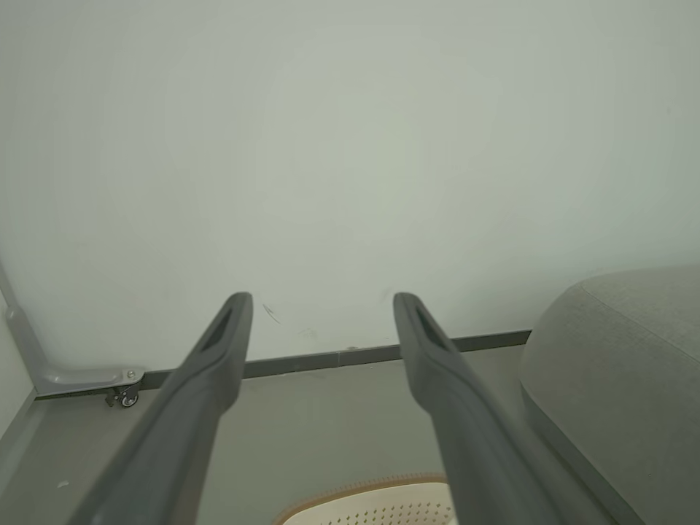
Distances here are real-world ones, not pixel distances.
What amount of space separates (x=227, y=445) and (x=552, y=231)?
0.87 m

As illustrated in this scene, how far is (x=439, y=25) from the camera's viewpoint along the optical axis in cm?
63.2

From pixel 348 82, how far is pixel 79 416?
86.4 centimetres

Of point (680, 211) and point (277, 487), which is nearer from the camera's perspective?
point (277, 487)

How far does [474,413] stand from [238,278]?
2.350 ft

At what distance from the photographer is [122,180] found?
0.61 meters

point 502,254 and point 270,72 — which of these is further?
point 502,254

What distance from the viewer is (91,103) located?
56.1cm

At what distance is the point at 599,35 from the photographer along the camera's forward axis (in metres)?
0.69

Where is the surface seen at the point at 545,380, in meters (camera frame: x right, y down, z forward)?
(0.352, 0.213, 0.638)

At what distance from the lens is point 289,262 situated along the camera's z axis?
749mm

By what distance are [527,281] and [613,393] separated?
1.436 feet

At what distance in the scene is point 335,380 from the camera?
84.5 cm

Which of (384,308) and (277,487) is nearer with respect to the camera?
(277,487)

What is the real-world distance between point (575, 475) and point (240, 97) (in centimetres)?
91.0

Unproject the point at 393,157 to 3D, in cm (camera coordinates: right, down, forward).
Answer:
(8.5, -20.7, 71.2)

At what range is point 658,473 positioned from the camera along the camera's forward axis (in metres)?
0.45

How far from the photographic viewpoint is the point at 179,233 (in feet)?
2.20

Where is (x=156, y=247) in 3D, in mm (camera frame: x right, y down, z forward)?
(-380, -30, 671)

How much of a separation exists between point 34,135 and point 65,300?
312 millimetres

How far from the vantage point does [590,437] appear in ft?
1.79
